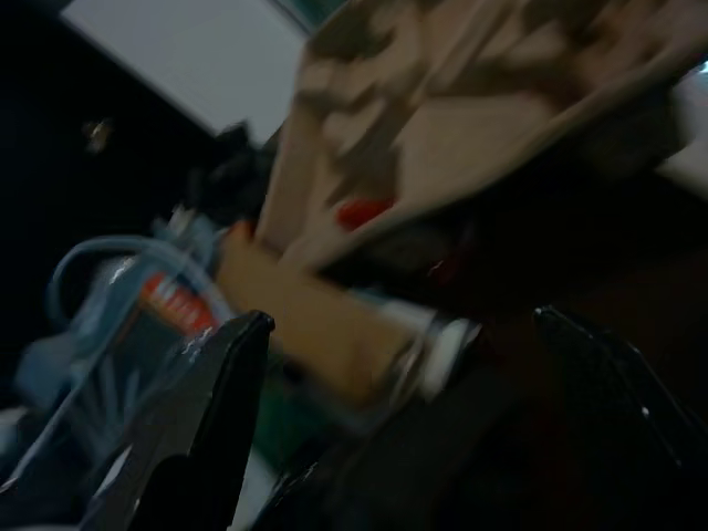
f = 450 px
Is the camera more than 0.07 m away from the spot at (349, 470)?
Yes.
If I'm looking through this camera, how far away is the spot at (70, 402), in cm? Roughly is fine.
26 cm, roughly.
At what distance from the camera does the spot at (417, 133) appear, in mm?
The depth is 242 mm.
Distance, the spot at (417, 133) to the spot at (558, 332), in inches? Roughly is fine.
Looks like 7 in.
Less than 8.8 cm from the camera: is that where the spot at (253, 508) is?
No.
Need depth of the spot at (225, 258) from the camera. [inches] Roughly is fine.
Depth: 11 in.
